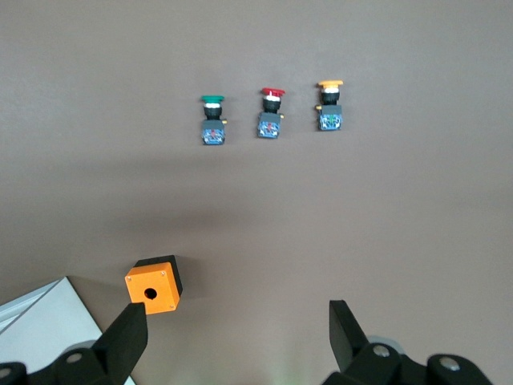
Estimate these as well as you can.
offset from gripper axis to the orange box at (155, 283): 16.1 cm to the left; 13.4 cm down
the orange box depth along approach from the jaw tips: 35.0 cm
